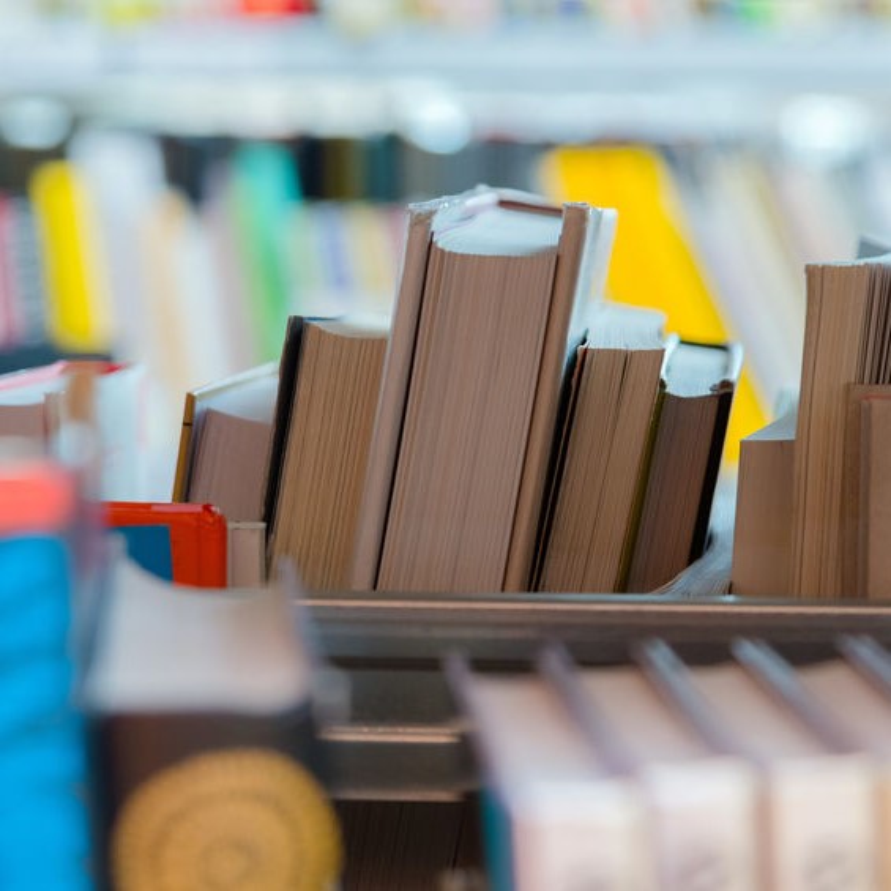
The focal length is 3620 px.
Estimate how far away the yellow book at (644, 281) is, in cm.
392.7
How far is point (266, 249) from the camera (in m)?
4.036
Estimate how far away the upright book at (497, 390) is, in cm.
219.4
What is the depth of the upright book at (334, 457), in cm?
227.7
